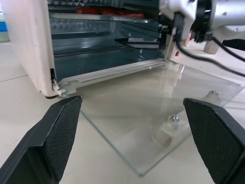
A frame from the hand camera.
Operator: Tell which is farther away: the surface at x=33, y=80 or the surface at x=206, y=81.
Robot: The surface at x=206, y=81.
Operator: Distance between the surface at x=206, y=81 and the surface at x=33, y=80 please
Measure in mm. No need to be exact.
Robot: Approx. 363 millimetres.
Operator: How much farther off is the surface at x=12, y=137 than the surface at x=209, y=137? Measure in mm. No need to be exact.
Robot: Approx. 107 millimetres.
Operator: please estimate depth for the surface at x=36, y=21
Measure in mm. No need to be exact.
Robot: Approx. 163 millimetres.
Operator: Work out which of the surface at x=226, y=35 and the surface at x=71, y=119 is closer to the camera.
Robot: The surface at x=71, y=119.
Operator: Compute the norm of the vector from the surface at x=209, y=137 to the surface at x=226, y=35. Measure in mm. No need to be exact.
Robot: Approx. 220 millimetres.
